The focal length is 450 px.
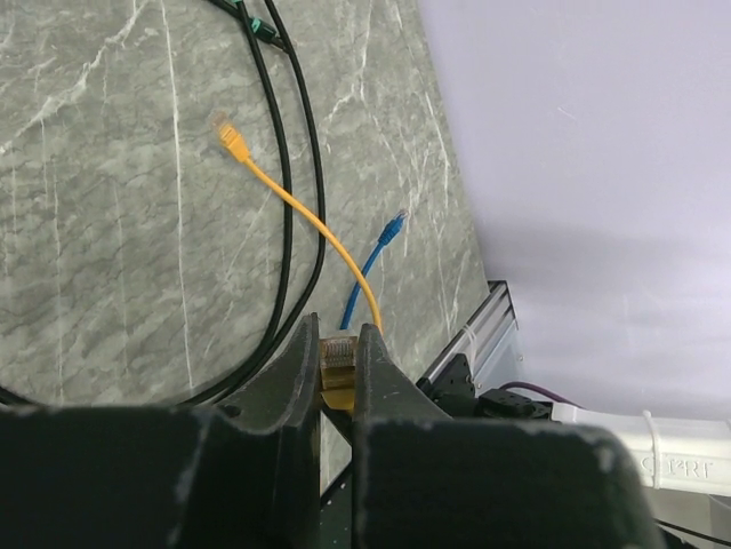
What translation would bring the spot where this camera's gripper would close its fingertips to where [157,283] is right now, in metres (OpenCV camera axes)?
(-0.131, -0.014, 0.145)

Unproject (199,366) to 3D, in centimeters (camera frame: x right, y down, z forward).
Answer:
(-11.6, 6.3, 31.4)

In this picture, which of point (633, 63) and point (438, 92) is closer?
point (633, 63)

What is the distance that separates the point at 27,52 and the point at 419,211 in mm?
400

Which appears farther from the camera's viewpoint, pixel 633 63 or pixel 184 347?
pixel 633 63

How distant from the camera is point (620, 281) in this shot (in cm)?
63.2

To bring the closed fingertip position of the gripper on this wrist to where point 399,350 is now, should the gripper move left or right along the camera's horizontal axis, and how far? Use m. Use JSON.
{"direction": "right", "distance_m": 0.045}

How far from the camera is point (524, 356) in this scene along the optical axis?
2.545 ft

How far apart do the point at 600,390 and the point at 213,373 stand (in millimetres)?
648

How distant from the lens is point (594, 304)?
0.667 metres

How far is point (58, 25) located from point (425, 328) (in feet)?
1.429

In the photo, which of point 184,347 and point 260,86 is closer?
point 184,347

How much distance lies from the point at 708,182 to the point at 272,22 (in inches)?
20.48

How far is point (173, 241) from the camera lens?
11.97 inches

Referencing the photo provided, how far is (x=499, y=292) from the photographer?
71.4cm

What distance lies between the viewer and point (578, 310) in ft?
2.253

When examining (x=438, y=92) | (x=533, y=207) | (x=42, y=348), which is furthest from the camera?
(x=533, y=207)

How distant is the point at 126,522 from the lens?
29mm

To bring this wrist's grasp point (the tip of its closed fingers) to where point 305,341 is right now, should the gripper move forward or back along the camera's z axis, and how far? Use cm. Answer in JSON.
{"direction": "back", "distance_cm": 3.3}

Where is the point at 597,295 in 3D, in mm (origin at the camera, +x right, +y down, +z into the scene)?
(347, 27, 659)

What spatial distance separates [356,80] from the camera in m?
0.469

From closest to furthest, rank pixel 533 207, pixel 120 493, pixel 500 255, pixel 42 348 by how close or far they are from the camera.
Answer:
pixel 120 493, pixel 42 348, pixel 533 207, pixel 500 255

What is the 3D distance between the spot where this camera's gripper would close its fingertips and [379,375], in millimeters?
54

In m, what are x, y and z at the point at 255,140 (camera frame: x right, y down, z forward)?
(-0.088, -0.111, 0.362)

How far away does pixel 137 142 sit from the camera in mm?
289

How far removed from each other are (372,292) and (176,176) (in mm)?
228

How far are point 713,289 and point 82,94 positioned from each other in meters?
0.704
